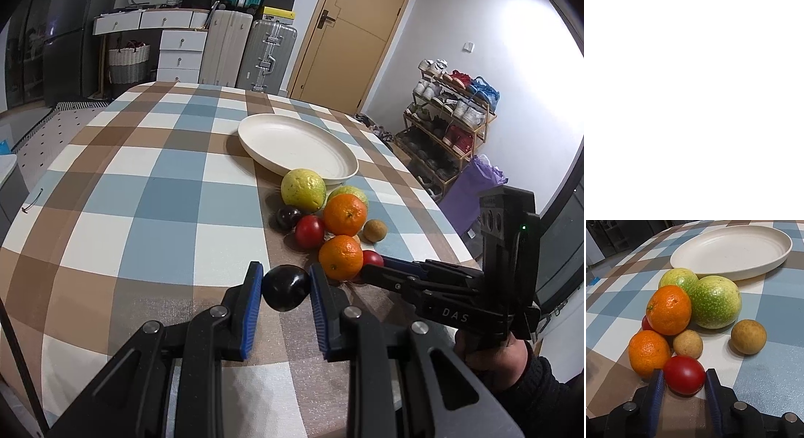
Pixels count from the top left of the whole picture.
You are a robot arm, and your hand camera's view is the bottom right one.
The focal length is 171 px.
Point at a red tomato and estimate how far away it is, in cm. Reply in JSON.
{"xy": [684, 376], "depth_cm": 11.4}
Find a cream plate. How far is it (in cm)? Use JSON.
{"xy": [759, 269], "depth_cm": 17.1}
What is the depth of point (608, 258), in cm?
268.6
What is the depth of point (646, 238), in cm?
198.1
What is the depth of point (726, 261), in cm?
24.4
